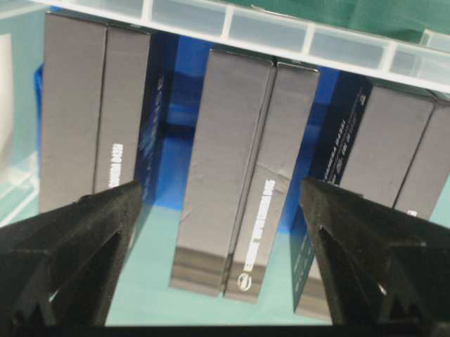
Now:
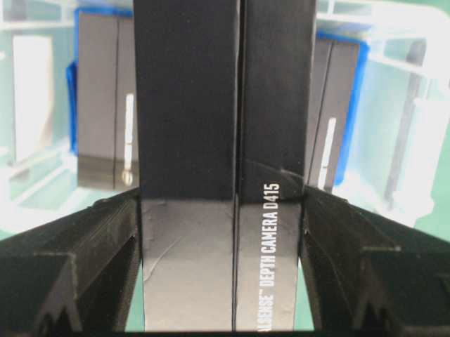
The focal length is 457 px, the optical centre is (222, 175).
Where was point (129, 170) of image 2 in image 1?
hidden
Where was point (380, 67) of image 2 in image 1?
out of view
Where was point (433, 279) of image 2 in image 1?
on the gripper
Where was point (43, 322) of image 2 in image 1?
on the gripper
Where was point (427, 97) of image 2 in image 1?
out of view
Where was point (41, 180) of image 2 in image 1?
out of view
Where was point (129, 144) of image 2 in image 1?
hidden
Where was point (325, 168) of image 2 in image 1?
hidden
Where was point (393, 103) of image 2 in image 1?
out of view
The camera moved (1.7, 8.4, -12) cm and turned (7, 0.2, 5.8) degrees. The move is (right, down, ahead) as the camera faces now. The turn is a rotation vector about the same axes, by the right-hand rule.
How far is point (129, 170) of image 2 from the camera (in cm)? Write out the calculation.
In image 1: hidden, so can't triangulate
Estimated depth ≈ 37.7 cm
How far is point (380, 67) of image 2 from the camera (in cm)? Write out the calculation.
In image 1: out of view, so can't triangulate
Estimated depth ≈ 38.7 cm
